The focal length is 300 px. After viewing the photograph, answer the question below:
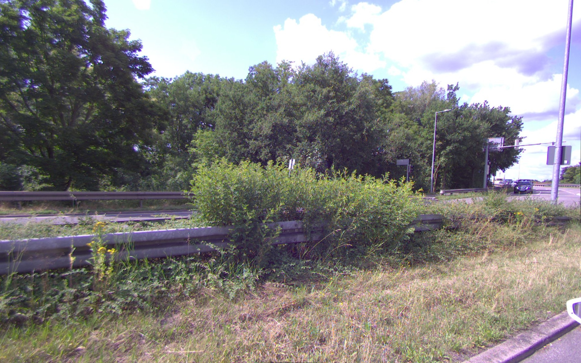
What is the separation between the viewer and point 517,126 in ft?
164

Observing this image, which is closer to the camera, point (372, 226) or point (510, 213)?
point (372, 226)

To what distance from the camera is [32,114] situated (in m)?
13.2

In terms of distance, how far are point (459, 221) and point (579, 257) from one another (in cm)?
199

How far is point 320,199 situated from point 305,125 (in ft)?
54.5

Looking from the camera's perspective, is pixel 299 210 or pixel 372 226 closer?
pixel 299 210

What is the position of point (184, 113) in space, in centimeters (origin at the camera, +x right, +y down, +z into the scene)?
(-1495, -927, 4097)

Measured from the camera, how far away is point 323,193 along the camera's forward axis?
184 inches

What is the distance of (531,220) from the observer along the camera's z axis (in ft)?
26.3

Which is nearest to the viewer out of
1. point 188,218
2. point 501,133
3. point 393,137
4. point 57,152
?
point 188,218

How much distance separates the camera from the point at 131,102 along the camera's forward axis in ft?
44.4

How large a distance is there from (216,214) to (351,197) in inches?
80.0

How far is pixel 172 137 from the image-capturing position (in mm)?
38153

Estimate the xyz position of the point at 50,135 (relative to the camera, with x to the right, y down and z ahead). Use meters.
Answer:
(-11.23, -2.16, 13.82)

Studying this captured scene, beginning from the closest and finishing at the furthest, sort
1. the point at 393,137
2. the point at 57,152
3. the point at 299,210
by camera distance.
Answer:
the point at 299,210 < the point at 57,152 < the point at 393,137

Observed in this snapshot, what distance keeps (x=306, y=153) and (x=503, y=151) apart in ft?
120

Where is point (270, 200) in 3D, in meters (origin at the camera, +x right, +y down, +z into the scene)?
(-0.30, 0.21, 3.94)

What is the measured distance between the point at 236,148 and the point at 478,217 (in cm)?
2012

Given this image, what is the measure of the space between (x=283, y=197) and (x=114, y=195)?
11201 millimetres

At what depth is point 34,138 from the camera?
12.9m

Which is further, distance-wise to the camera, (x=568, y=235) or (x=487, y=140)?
(x=487, y=140)

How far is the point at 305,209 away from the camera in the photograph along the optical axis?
4.20 metres

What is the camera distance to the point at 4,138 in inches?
498
